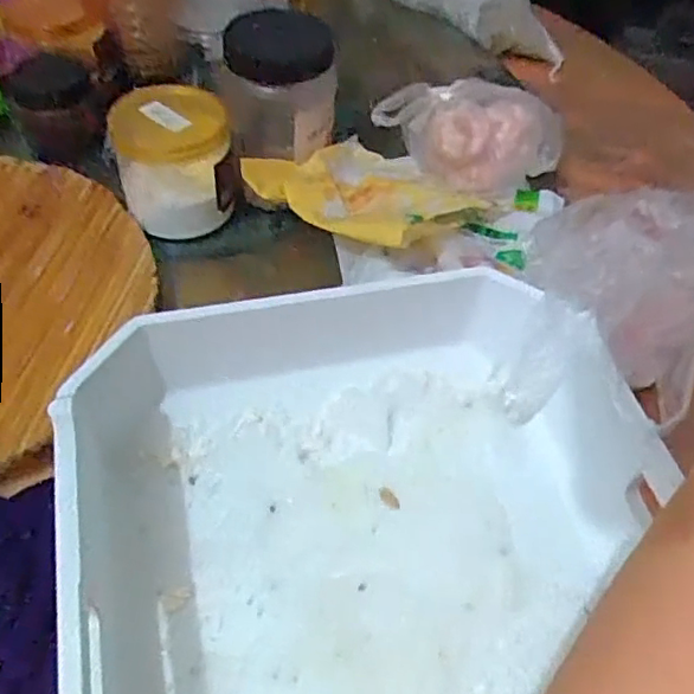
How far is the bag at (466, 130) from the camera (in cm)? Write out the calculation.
Opposite edges: (371, 109), (562, 155)
Actual size ≈ 18.1 cm
Size in the image = √((562 - 371)² + (155 - 109)²) = 196 px
Focal length ≈ 720 px
Depth = focal length × actual size / size in the image = 720 × 18.1 / 196 = 66.5 cm
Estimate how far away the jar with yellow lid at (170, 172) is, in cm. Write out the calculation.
Opposite edges: (170, 84), (171, 241)
Actual size ≈ 13.8 cm
Size in the image = √((171 - 170)² + (241 - 84)²) = 157 px
Depth = focal length × actual size / size in the image = 720 × 13.8 / 157 = 63.3 cm
